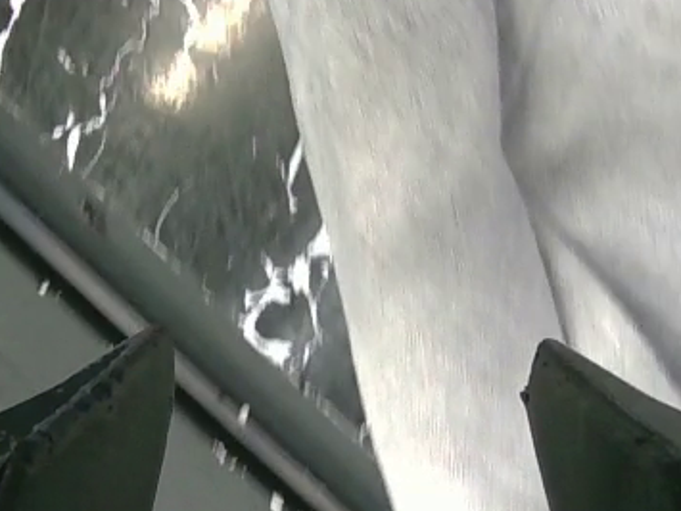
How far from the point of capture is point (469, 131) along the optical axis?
0.580 feet

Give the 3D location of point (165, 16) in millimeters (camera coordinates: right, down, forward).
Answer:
(-50, -68, 214)

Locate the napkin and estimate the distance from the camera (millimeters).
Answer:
(632,75), 184 millimeters

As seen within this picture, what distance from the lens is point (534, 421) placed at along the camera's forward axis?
0.145 meters

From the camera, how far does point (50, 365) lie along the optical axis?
27.3 centimetres

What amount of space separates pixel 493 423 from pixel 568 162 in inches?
2.87

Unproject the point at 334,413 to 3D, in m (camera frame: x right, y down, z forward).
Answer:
(-0.002, 0.052, 0.248)

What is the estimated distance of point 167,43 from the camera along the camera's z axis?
0.711 feet

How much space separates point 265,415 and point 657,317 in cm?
13.7

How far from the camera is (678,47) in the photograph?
0.178 m

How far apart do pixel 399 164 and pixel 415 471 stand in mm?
91

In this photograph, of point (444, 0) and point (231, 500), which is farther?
point (231, 500)

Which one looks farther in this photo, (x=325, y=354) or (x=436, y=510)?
(x=325, y=354)

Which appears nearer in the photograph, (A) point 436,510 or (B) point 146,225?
(A) point 436,510

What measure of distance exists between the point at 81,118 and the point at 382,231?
0.108 metres

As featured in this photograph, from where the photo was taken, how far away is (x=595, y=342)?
205mm

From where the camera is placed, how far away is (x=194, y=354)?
26.7 centimetres

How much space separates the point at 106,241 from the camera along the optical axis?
256 millimetres
